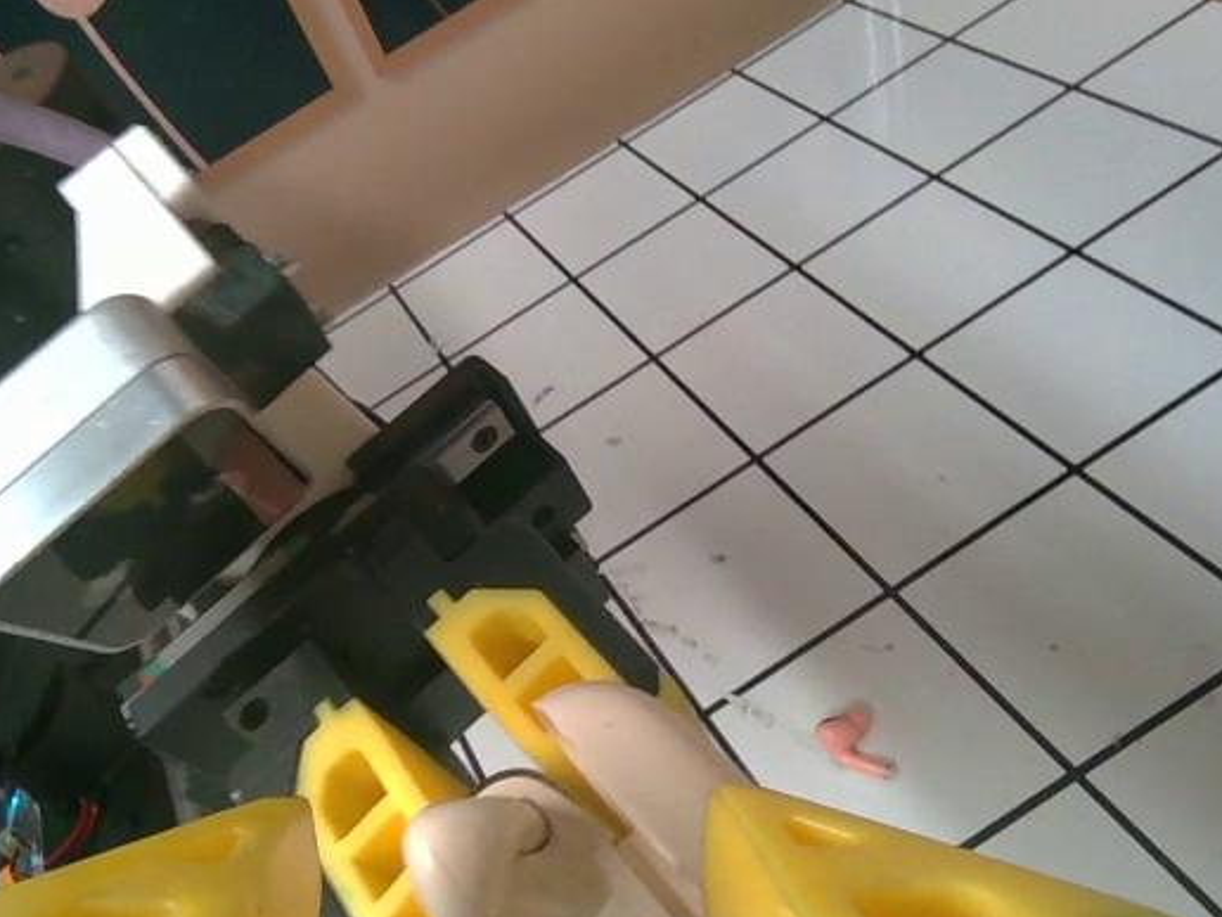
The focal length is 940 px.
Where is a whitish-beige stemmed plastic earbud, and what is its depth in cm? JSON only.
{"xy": [462, 847], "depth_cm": 10.6}
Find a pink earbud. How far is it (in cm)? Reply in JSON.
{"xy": [841, 733], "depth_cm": 37.9}
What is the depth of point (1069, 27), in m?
0.59
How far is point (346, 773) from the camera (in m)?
0.15
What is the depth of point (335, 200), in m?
0.71
